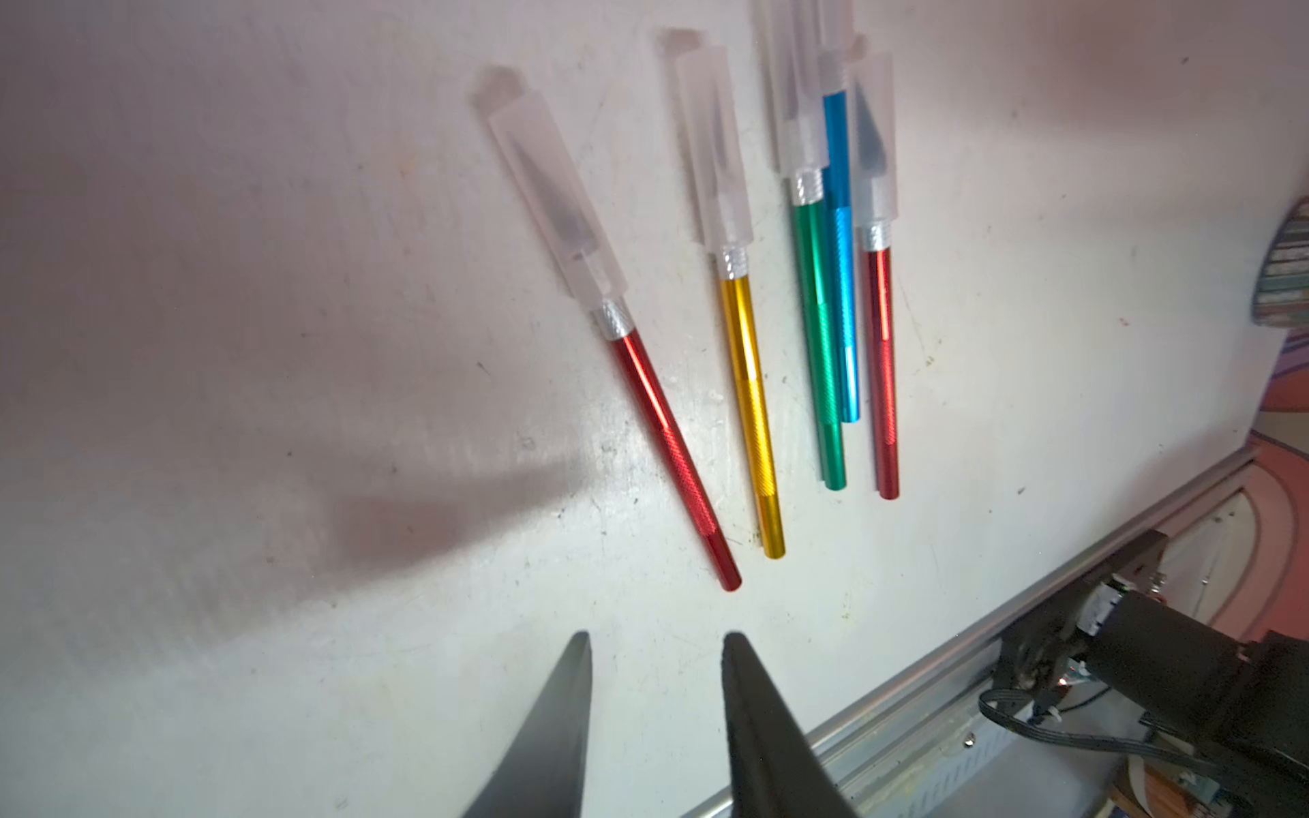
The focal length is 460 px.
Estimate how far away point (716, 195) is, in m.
0.109
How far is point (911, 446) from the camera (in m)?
0.187
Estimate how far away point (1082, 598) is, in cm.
29.9
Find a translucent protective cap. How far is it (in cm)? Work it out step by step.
Position in the image: (525, 129)
Edge pixels: (532, 215), (584, 190)
Apparent size = sqrt((584 - 532)**2 + (215 - 190)**2) = 58 px
Physical size ~ 1.3 cm
Distance from the camera = focal length * physical size / apparent size = 460 * 1.3 / 58 = 10.3 cm
